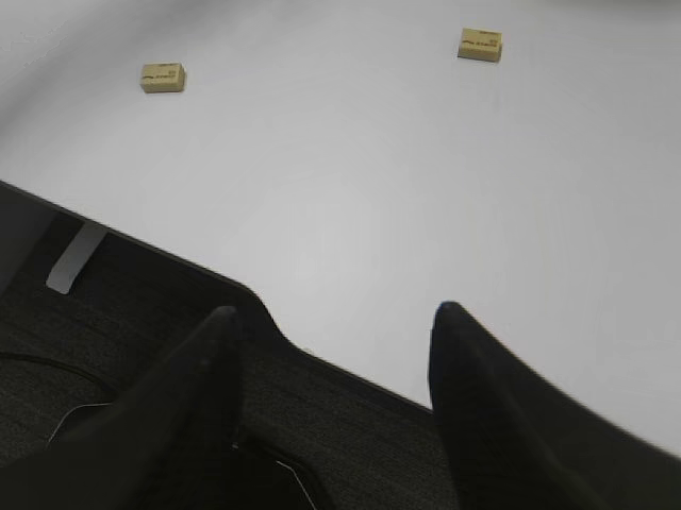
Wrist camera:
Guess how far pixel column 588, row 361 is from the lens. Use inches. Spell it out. Twelve inches
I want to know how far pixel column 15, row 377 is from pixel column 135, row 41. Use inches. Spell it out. Thirty-three inches
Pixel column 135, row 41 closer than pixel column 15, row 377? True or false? True
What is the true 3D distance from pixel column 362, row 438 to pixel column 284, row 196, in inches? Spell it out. Twenty-seven inches
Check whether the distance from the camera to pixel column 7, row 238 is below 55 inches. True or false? True
